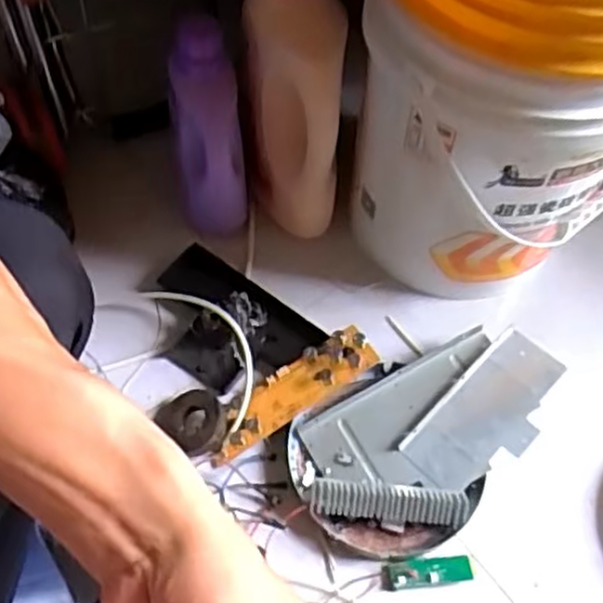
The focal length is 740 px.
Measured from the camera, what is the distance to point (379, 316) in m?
0.891

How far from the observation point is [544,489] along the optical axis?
76.9 cm

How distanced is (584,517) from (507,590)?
0.109 m

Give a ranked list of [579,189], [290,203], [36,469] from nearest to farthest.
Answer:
[36,469], [579,189], [290,203]

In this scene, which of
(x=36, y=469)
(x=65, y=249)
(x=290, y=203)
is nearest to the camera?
(x=36, y=469)

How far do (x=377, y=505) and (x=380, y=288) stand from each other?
10.66 inches

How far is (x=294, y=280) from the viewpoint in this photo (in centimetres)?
91.6

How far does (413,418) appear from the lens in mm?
790

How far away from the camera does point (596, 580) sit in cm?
74.6

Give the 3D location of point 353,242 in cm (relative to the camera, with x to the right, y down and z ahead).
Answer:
(6.2, -7.4, 89.5)

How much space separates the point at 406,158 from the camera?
0.740 meters

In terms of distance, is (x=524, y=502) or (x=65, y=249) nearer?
(x=65, y=249)

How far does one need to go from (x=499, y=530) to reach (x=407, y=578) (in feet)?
0.343

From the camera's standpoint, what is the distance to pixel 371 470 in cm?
77.6

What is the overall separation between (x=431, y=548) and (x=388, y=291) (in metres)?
0.300

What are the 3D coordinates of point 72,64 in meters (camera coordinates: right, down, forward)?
(-0.292, -0.302, 0.906)

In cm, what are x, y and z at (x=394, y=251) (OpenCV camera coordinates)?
(10.8, -6.1, 87.7)

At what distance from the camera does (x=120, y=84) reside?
0.945 meters

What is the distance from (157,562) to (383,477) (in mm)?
510

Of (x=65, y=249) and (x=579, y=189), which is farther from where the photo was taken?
(x=579, y=189)

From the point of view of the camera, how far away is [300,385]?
79.6 centimetres

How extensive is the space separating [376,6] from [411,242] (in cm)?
28.4

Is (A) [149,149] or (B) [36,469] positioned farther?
(A) [149,149]
